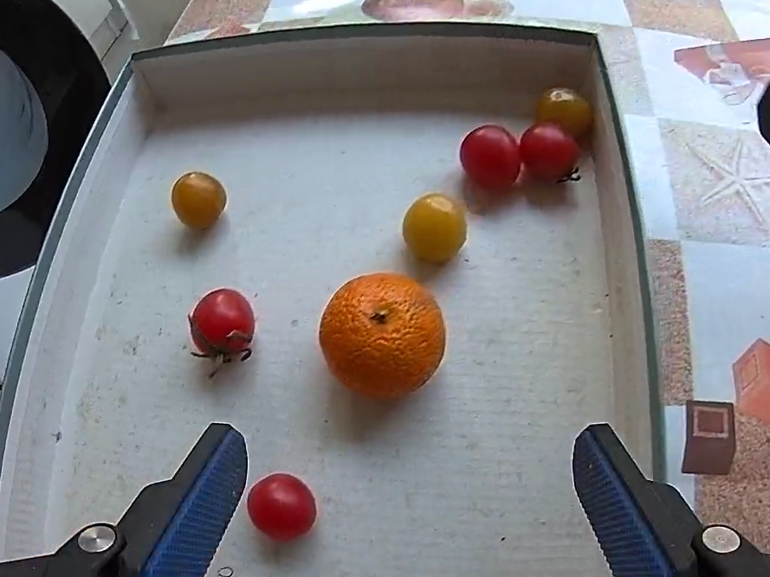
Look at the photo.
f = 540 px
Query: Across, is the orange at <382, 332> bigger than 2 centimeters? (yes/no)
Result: Yes
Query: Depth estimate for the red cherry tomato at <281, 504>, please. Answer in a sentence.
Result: The depth is 14.0 centimeters.
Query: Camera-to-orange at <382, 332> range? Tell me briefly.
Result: 14.5 centimeters or so.
